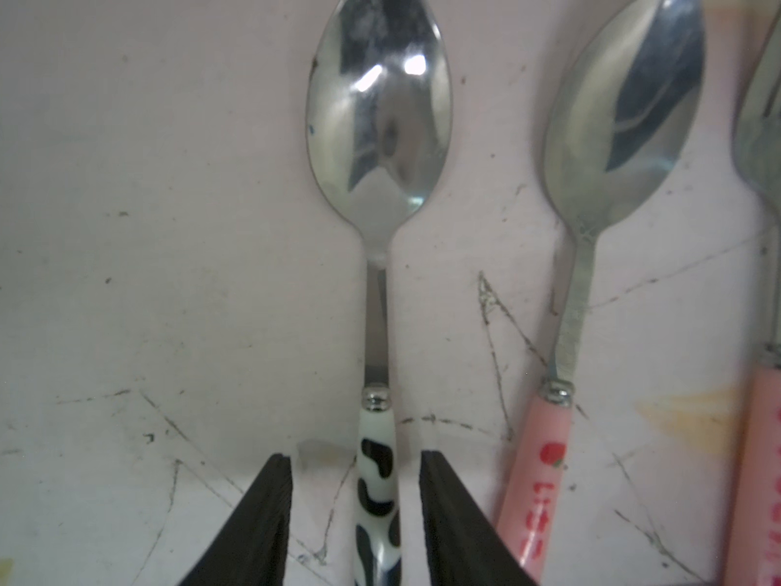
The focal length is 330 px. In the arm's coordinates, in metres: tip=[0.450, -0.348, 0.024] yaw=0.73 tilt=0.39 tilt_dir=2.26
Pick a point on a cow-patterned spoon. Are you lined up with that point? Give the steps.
Cow-patterned spoon: pixel (377, 137)
Spot straight below the gripper: (357, 472)
Offset right in the picture ≈ 0.005 m
Offset up in the picture ≈ 0.087 m
Picture right, in the arm's axes = (cos(yaw), sin(yaw)) = (cos(0.73), sin(0.73)) = (0.745, 0.667)
Picture up, in the arm's axes = (-sin(yaw), cos(yaw)) = (-0.667, 0.745)
Move = offset right × picture right + offset up × picture up = 0.005 × (0.745, 0.667) + 0.087 × (-0.667, 0.745) = (-0.054, 0.068) m
New position = tip + move = (0.450, -0.348) + (-0.054, 0.068) = (0.396, -0.280) m
Distance to move = √((-0.054)² + 0.068²) = 0.087 m
Lined up (within 0.02 m)? 0.087 ≥ 0.02, so no
